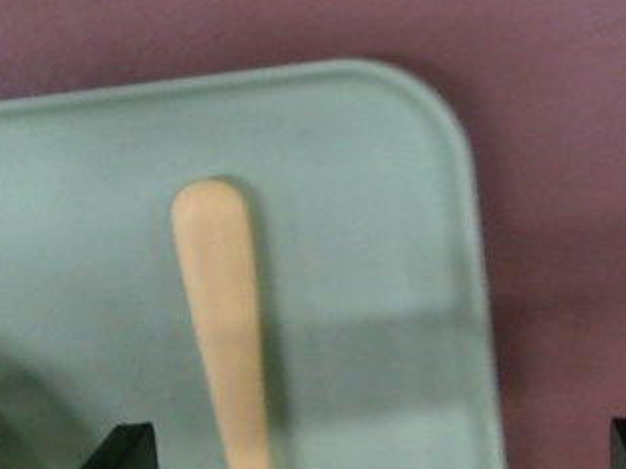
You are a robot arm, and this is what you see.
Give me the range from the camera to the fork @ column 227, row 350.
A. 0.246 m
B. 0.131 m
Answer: A. 0.246 m
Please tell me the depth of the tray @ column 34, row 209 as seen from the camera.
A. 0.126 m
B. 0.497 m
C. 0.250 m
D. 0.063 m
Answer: C. 0.250 m
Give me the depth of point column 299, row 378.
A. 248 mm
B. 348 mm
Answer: A. 248 mm
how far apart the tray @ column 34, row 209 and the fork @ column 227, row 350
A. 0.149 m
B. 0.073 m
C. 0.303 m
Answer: B. 0.073 m
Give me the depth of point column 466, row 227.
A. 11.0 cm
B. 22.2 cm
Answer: B. 22.2 cm
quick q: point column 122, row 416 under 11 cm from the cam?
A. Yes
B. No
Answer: B. No
